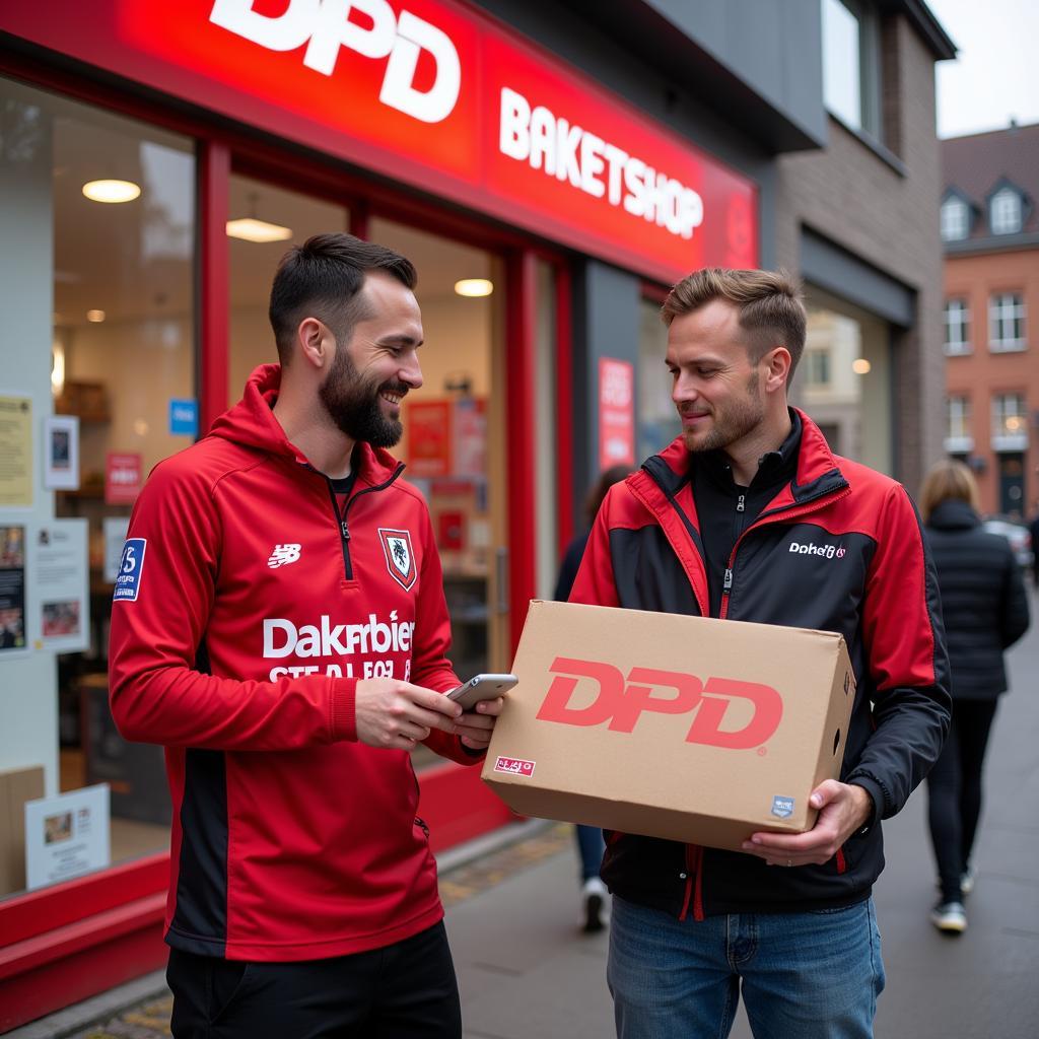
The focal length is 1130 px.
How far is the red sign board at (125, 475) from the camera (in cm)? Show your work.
Endpoints: (123, 451), (123, 506)
Real size: about 21.6 cm
Size in pixels = 506 - 451 = 55 px
Distance from the camera = focal length * real size / size in pixels = 1130 * 21.6 / 55 = 443.8 cm
